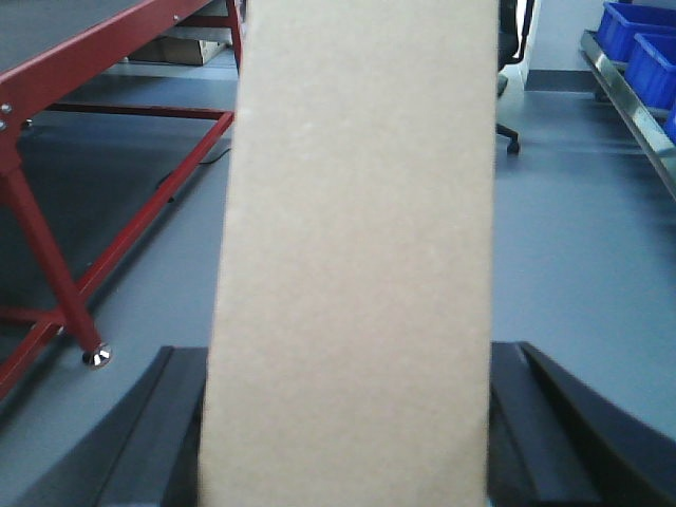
Does the point at (262, 134) sit beyond the 20 cm mark from the camera? (yes/no)
No
Give the depth of the point at (618, 362) relative to the camera. [cm]
138.3 cm
I'm checking: the point at (320, 408) further than 16 cm from the camera? (yes/no)
No
